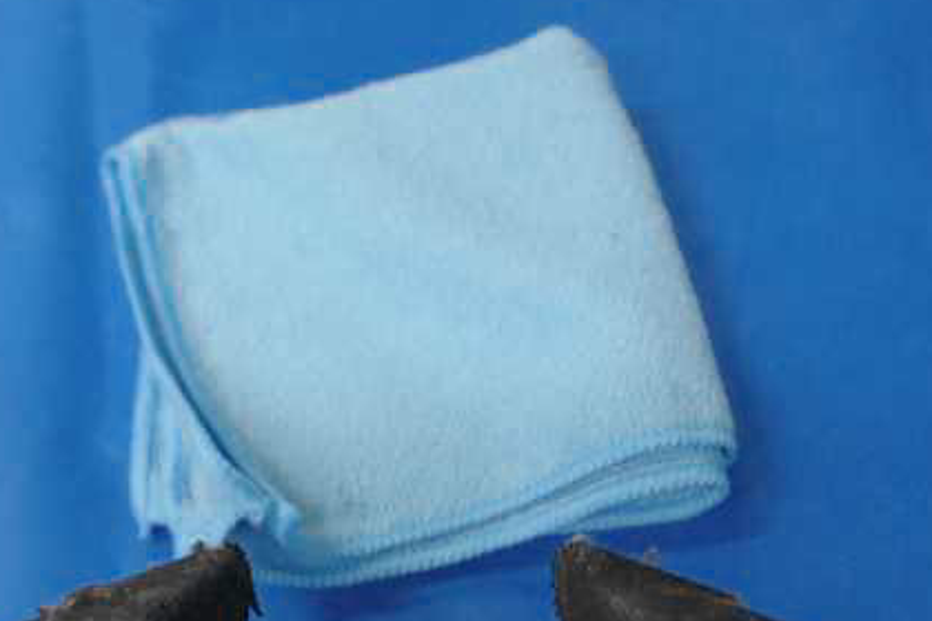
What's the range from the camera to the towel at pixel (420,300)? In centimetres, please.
37.8
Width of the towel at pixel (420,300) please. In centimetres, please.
14.7
